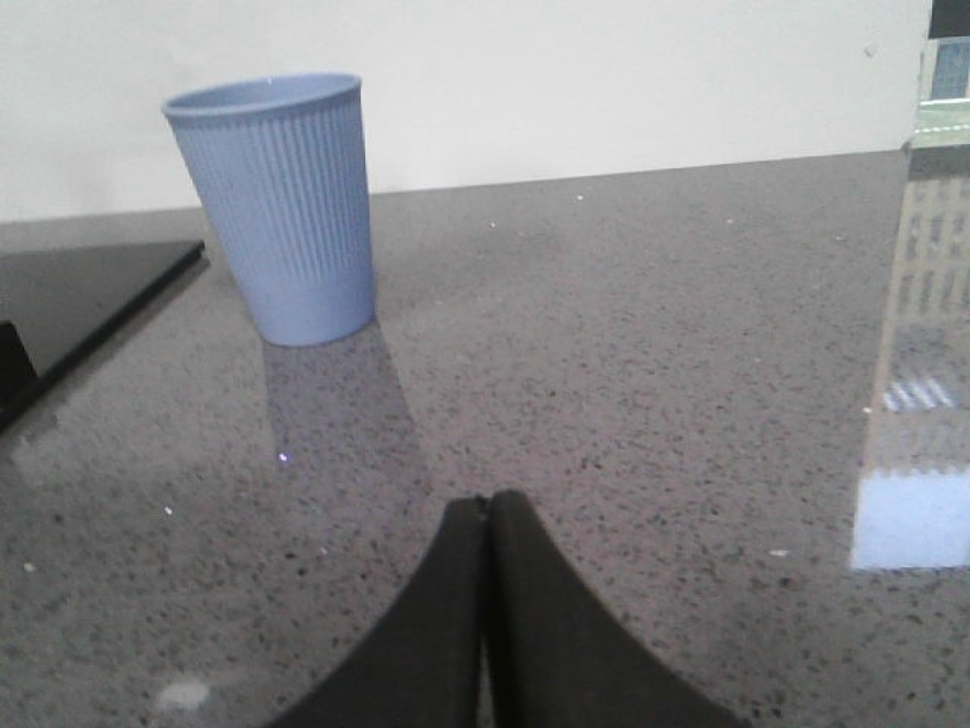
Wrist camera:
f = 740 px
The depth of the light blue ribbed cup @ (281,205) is 29.7 centimeters.
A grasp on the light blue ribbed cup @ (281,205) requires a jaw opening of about 6.7 centimeters.
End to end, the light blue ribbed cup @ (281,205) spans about 12.5 centimeters.
